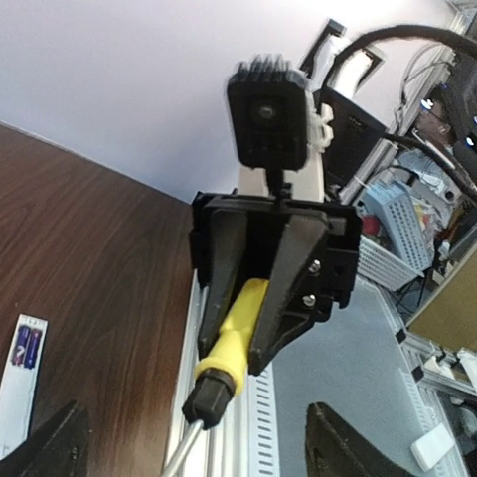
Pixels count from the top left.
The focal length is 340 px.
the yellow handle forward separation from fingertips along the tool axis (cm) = 2.6
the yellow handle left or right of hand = right
